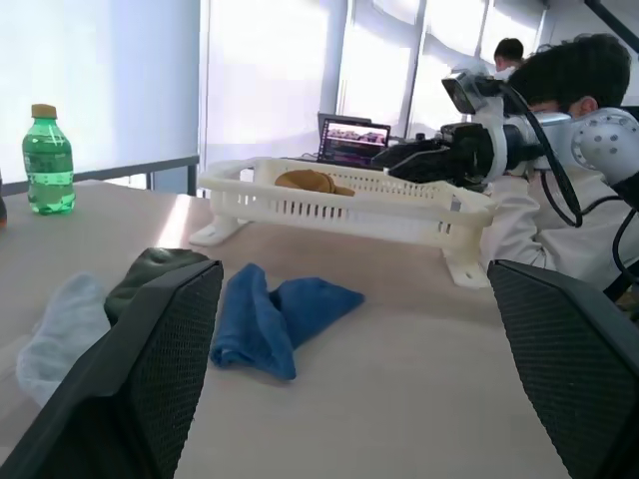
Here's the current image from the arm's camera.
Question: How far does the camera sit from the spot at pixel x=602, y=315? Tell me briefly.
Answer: Roughly 6.7 centimetres from the viewpoint.

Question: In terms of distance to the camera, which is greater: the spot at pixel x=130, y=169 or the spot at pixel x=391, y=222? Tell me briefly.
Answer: Probably the spot at pixel x=130, y=169.

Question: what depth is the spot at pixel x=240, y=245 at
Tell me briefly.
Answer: Its depth is about 54.9 centimetres.

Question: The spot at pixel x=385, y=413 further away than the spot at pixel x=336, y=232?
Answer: no

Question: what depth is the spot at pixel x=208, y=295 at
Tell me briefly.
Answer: About 9.1 centimetres.

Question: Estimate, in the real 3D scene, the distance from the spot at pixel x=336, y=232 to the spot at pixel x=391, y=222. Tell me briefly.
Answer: Looks like 6.7 centimetres.

